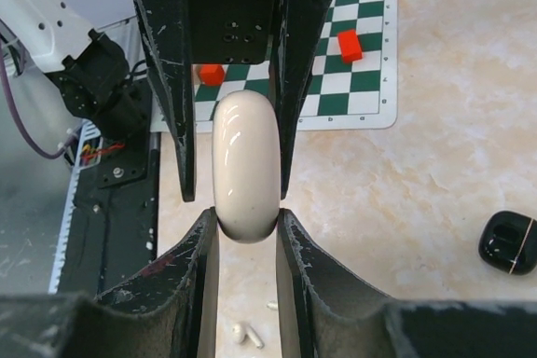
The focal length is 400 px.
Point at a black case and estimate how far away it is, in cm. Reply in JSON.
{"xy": [512, 240], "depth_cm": 33.1}
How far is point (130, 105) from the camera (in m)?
0.55
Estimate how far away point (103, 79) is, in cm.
48.0
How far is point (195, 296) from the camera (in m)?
0.08
